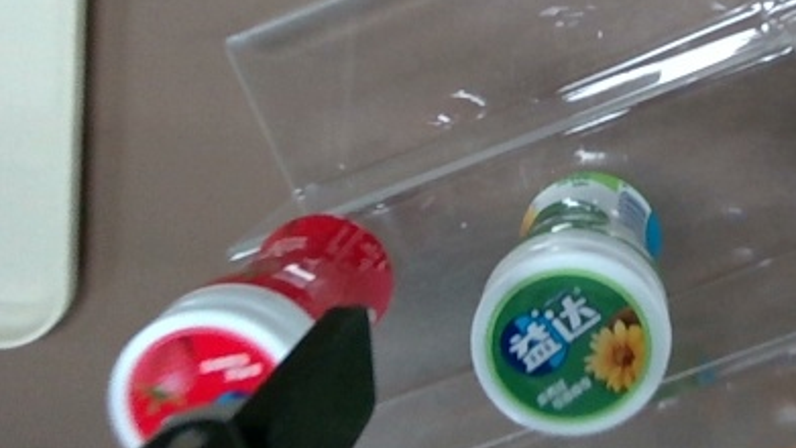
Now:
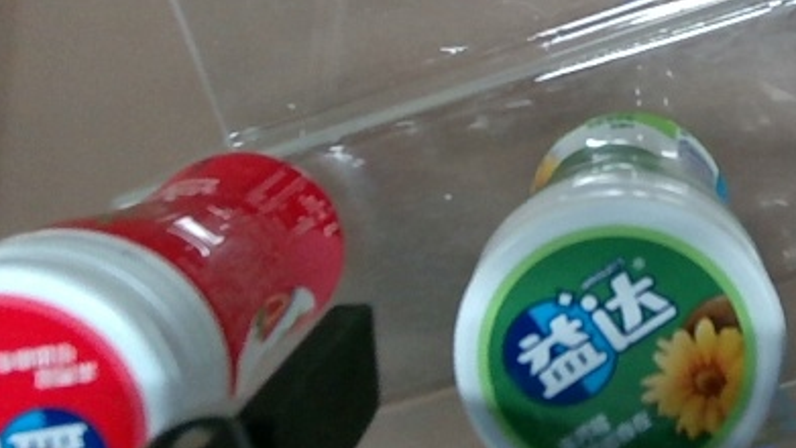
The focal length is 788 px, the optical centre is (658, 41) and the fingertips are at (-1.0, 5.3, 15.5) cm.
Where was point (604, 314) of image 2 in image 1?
[559, 320]
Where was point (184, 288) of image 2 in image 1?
[303, 315]
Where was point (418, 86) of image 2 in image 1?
[435, 150]
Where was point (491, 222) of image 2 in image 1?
[493, 260]
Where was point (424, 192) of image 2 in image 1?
[447, 232]
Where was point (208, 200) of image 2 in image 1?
[302, 253]
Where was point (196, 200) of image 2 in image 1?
[295, 254]
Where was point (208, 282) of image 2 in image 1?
[316, 310]
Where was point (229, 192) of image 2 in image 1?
[314, 246]
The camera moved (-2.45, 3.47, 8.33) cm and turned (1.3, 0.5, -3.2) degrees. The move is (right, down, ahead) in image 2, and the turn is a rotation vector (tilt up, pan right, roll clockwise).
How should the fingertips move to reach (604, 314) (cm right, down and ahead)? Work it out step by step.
In image 1: (559, 320)
Lens distortion: small
With the camera's turn undone = (559, 320) rotated by (-1.3, -0.5, 3.2) degrees = (535, 334)
Shift in x = 535 - 604 = -69 px
Pixels from centre = 535 - 658 = -123 px
Depth = (focal length × move right - pixels from centre × move ahead) / shift = (788 × (-2.45) - (-123) × 8.33) / (-69) = (-1930.6 - (-1024.59)) / (-69) = -906.01 / (-69) = 13.1 cm
Right of the camera = (x - centre x) × depth / focal length = (604 - 658) × 13.1 / 788 = -0.9 cm
Down from the camera = (y - centre y) × depth / focal length = (314 - 41) × 13.1 / 788 = 4.5 cm
Offset = (right, down, depth) - fingertips = (-0.9, 4.5, 13.1) - (-1.0, 5.3, 15.5) = (0.1, -0.8, -2.4) cm
Between the fingers? maybe
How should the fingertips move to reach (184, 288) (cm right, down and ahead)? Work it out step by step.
In image 1: (303, 315)
Lens distortion: small
With the camera's turn undone = (303, 315) rotated by (-1.3, -0.5, 3.2) degrees = (276, 316)
Shift in x = 276 - 184 = 92 px
Pixels from centre = 276 - 658 = -382 px
Depth = (focal length × move right - pixels from centre × move ahead) / shift = (788 × (-2.45) - (-382) × 8.33) / 92 = (-1930.6 - (-3182.06)) / 92 = 1251.46 / 92 = 13.6 cm
Right of the camera = (x - centre x) × depth / focal length = (184 - 658) × 13.6 / 788 = -8.2 cm
Down from the camera = (y - centre y) × depth / focal length = (288 - 41) × 13.6 / 788 = 4.3 cm
Offset = (right, down, depth) - fingertips = (-8.2, 4.3, 13.6) - (-1.0, 5.3, 15.5) = (-7.2, -1.0, -1.9) cm
Between the fingers? no
